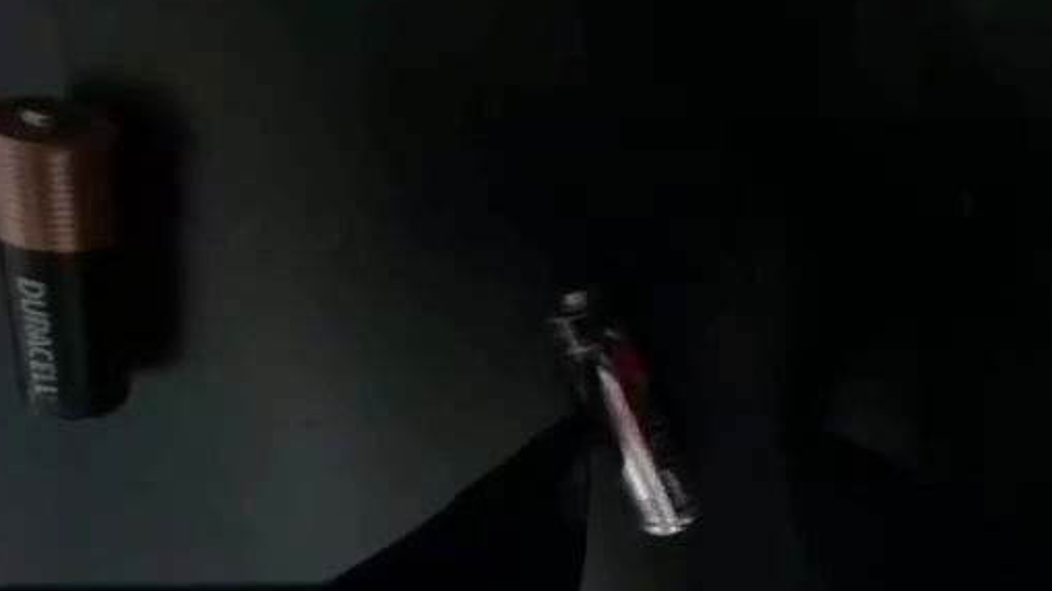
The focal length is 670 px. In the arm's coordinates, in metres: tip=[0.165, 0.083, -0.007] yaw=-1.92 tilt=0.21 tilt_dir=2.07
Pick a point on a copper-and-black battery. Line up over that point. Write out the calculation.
Copper-and-black battery: at (44, 137)
Spot straight below the gripper: (687, 435)
Error right in the picture ~ -0.086 m
Error up in the picture ~ 0.051 m
Picture right, in the arm's axes = (cos(yaw), sin(yaw)) = (cos(-1.92), sin(-1.92)) = (-0.342, -0.940)
Picture up, in the arm's axes = (-sin(yaw), cos(yaw)) = (0.940, -0.342)
Move = error right * picture right + error up * picture up = -0.086 * (-0.342, -0.940) + 0.051 * (0.940, -0.342) = (0.077, 0.063) m
Target = tip + move = (0.165, 0.083) + (0.077, 0.063) = (0.242, 0.146) m
Distance to move = sqrt(0.077**2 + 0.063**2) = 0.099 m
Lined up to begin with (within 0.02 m)? 0.099 >= 0.02, so no
